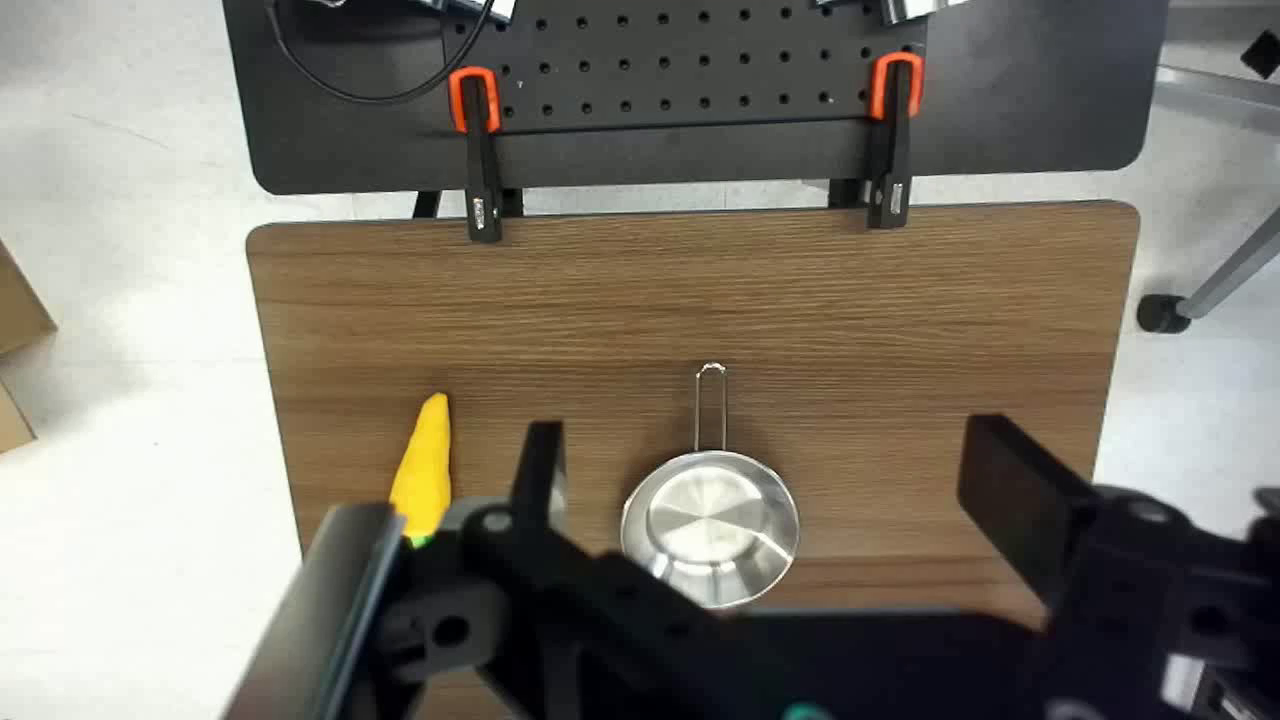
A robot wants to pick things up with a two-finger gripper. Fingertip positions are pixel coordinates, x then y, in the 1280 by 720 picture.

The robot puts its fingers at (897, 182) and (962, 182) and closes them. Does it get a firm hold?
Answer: No

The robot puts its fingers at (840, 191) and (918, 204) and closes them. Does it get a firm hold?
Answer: Yes

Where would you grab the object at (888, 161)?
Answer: [[860, 141], [917, 141]]

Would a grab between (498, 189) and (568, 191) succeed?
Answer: No

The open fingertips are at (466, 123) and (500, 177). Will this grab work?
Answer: No

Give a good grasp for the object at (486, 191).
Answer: [[456, 155], [509, 150]]

